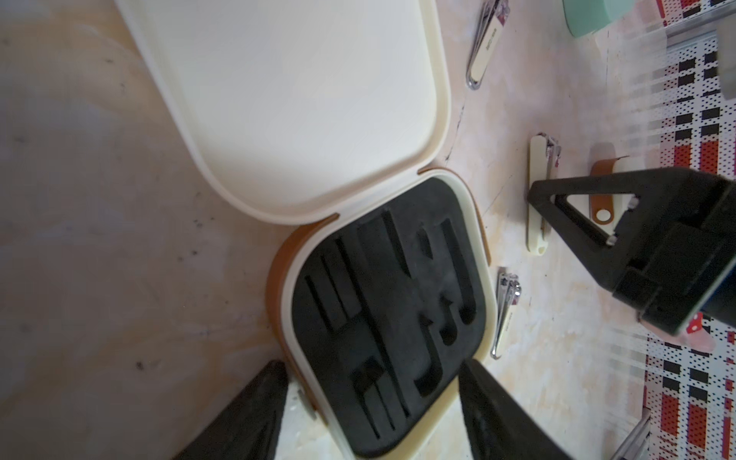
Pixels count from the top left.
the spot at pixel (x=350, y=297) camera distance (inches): 4.0
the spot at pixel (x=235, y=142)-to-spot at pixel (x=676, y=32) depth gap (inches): 17.7
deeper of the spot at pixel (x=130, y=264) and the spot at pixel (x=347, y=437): spot at pixel (x=347, y=437)
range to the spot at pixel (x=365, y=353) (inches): 4.2
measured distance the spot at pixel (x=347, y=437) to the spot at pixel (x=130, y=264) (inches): 3.8
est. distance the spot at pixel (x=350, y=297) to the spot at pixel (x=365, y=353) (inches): 1.0
